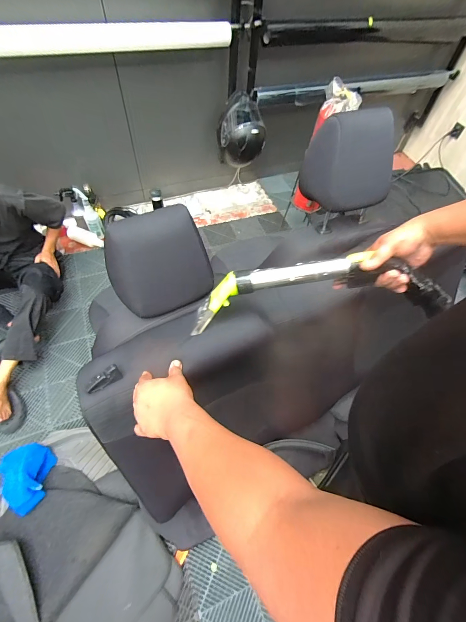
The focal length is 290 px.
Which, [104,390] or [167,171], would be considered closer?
[104,390]

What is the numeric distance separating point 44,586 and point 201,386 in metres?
0.890

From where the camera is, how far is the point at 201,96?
5.707ft

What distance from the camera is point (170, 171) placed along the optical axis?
2.087 meters

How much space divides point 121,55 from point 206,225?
932 millimetres

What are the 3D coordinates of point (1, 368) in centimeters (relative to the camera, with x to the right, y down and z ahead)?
(-99.0, 24.7, 125.4)

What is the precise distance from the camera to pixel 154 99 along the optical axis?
65.05 inches

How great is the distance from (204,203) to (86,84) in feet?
3.024

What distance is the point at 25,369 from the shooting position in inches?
52.76

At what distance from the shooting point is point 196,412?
0.406 metres

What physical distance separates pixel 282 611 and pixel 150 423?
316mm

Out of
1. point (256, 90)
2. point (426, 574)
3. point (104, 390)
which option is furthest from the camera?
point (256, 90)

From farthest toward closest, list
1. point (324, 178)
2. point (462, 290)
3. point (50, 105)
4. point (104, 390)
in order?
point (50, 105) → point (462, 290) → point (324, 178) → point (104, 390)

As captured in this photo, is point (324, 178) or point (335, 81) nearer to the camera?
point (324, 178)

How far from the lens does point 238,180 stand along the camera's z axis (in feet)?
7.575

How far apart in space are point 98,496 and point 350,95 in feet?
6.805

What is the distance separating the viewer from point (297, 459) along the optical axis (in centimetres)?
108.7

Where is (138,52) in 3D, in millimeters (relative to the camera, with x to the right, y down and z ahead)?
(-439, -1204, 1400)

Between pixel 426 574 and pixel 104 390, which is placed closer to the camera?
pixel 426 574

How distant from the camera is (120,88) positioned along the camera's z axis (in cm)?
152.6

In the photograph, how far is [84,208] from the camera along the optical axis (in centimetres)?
175.1

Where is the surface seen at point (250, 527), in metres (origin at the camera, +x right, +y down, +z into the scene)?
(0.015, 0.177, 0.229)

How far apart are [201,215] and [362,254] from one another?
1704mm
